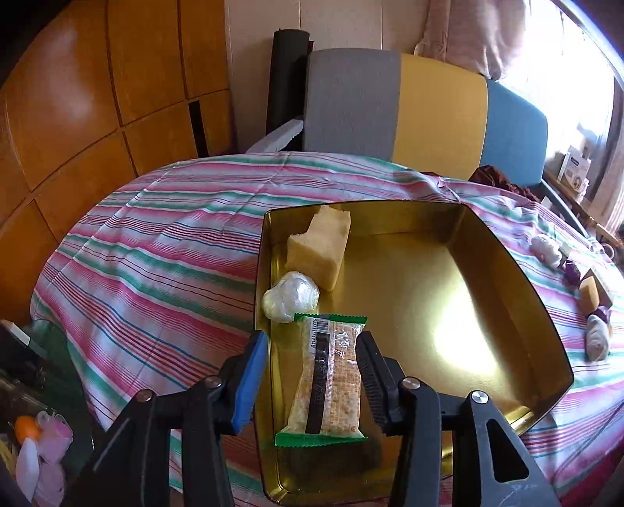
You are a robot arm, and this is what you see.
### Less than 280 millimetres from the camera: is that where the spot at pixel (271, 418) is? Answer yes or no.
yes

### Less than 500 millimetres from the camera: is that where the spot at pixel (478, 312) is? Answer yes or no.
yes

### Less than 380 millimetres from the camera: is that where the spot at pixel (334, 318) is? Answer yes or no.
yes

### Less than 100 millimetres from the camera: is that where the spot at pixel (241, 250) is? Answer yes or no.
no

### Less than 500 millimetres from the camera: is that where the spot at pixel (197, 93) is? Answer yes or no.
no

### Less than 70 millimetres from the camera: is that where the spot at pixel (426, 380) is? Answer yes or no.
no

